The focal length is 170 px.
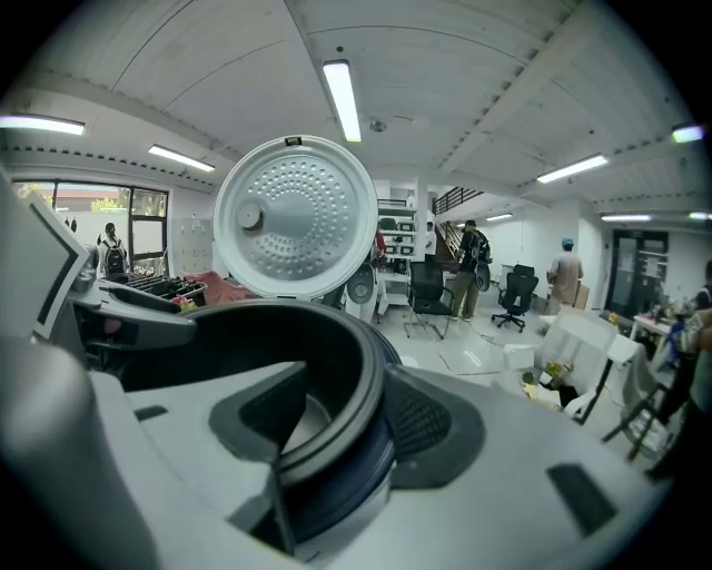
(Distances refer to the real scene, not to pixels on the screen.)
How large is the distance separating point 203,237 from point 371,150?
4.129 m

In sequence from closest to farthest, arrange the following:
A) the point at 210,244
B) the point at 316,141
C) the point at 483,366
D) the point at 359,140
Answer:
the point at 316,141 → the point at 483,366 → the point at 359,140 → the point at 210,244

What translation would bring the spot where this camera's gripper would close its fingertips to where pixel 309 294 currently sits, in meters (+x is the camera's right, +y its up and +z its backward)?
(-0.047, 0.038, -0.138)

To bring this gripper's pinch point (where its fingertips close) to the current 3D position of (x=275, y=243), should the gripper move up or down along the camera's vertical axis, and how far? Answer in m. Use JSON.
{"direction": "up", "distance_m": 0.118}

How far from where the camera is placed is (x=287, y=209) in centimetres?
24.4

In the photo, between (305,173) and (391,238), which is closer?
(305,173)

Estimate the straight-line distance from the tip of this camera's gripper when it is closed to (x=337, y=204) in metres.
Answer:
0.222

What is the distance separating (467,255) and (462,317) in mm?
1144

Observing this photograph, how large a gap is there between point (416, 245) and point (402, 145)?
5.839ft

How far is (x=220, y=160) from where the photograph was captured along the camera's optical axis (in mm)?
2177

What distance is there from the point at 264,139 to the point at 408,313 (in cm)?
379.8

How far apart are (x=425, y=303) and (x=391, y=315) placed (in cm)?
86.1

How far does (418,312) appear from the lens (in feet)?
6.419

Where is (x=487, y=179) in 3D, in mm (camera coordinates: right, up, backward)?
(3097, 2292, -2677)

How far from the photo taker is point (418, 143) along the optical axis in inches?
82.31

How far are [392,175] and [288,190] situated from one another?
11.683ft

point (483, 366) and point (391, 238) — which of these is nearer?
point (483, 366)

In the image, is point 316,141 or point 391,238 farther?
point 391,238

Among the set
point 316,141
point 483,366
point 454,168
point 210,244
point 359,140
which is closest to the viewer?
point 316,141

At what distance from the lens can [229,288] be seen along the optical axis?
1794mm

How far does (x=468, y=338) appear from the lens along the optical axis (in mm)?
2026

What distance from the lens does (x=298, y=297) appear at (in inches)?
9.68

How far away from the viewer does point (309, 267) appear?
257 mm

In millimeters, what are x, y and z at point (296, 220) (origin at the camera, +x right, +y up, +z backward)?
(-77, 99, -247)

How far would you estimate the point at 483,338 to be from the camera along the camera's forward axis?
2004 millimetres

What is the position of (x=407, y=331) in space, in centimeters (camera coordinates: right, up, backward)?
(88.1, -67.2, -228.6)

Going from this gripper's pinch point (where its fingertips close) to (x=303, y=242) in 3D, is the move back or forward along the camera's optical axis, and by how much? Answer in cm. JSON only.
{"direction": "forward", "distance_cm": 14.5}
